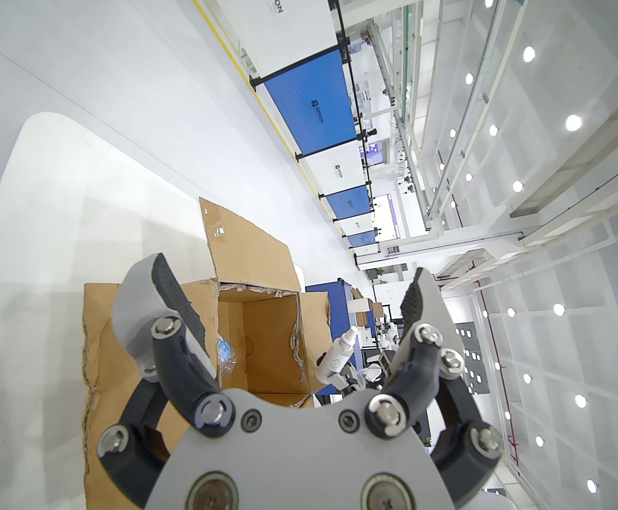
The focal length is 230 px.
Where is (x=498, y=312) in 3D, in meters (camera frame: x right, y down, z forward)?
(5.868, 1.528, 6.565)

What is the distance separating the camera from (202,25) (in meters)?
1.860

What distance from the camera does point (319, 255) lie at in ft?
13.322

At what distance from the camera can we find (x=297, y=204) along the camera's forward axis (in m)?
3.417

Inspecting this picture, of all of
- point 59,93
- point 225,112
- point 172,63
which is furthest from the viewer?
point 225,112

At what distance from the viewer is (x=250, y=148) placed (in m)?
2.335

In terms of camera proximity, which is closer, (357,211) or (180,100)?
(180,100)

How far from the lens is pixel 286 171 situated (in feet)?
10.616

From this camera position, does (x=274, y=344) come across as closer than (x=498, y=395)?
Yes

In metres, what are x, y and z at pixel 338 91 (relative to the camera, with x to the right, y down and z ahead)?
(0.468, -2.085, 2.773)

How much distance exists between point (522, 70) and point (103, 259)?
19.849 ft

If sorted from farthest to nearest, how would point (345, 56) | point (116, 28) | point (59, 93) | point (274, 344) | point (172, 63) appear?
point (345, 56)
point (172, 63)
point (116, 28)
point (59, 93)
point (274, 344)

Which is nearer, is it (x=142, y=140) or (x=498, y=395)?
(x=142, y=140)

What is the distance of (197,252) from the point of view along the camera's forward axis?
478 millimetres

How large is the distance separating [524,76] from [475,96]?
894mm

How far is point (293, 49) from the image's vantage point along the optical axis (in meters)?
2.294

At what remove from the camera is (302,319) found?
546 millimetres

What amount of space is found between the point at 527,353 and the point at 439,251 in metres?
3.580

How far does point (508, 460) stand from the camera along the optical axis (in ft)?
19.200

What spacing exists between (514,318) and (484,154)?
14.468 ft

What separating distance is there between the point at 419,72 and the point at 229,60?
6.015m

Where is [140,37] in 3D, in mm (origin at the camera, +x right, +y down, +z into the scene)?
(-943, -1310, 1233)

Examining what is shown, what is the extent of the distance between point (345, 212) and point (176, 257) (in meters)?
5.243
